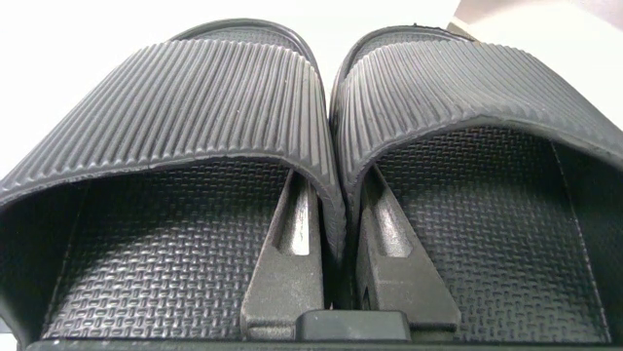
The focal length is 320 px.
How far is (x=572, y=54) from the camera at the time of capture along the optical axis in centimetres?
32.5

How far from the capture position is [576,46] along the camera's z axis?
1.046ft

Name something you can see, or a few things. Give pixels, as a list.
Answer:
- black slippers [215,107]

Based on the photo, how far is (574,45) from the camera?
12.59 inches

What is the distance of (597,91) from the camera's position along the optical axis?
1.072ft

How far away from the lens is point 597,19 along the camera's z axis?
11.63 inches
